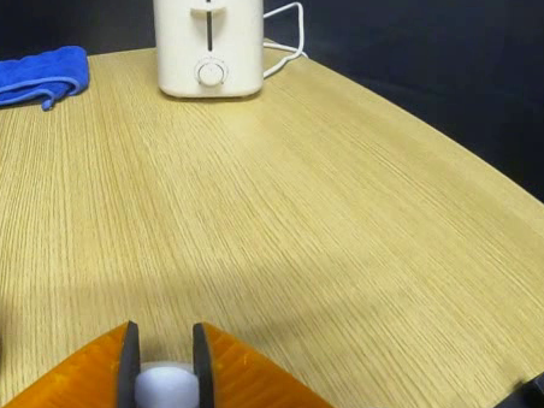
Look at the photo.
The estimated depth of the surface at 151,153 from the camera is 13.3 inches.
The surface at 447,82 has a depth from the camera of 26.0 inches.
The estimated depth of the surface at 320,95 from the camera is 19.2 inches.
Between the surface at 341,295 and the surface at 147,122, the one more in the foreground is the surface at 341,295.
